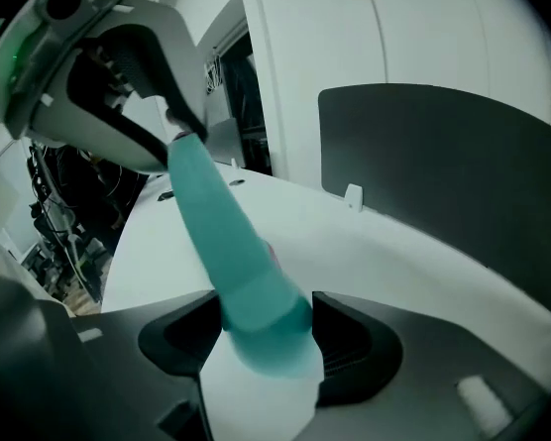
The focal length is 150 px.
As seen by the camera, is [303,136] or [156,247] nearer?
[156,247]

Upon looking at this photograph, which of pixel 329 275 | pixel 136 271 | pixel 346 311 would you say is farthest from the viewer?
pixel 136 271

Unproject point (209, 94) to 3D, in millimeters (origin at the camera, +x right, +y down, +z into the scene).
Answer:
(-798, -1558, 1397)

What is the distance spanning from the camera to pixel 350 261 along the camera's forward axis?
222 millimetres

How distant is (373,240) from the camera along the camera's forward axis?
0.246 m

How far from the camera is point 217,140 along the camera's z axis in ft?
2.592

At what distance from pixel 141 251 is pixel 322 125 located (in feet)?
1.756

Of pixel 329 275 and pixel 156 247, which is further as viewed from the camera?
pixel 156 247

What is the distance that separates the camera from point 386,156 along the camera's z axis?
8.58 inches

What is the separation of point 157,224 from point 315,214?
1.561 feet

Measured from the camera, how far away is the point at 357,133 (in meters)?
0.238

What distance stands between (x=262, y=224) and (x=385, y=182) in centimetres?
26.5

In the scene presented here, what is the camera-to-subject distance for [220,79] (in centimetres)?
106.1

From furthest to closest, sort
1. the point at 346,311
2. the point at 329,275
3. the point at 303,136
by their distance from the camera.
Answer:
the point at 303,136 > the point at 329,275 > the point at 346,311

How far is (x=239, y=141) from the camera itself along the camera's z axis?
600 mm

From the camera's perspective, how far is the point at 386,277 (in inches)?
7.29

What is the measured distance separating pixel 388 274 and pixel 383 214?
154mm

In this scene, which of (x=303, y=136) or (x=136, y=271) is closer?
(x=136, y=271)

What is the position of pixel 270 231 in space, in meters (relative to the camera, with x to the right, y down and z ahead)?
(-0.011, 0.023, 0.309)

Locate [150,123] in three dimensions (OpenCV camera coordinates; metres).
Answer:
(-1.869, -1.455, 1.553)

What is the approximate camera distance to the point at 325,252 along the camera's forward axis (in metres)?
0.245

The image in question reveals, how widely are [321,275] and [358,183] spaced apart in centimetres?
20.8

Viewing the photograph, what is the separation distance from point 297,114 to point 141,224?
2.489 ft
